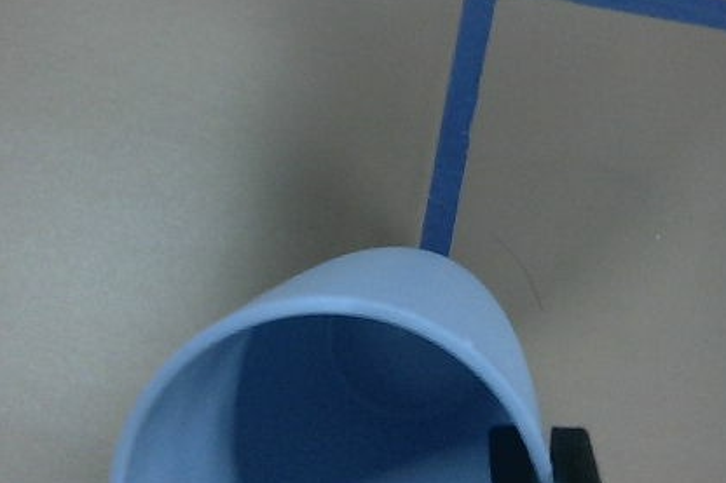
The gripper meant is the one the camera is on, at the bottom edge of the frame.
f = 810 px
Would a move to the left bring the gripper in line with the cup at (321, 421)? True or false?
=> True
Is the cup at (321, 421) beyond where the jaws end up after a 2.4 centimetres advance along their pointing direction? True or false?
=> True
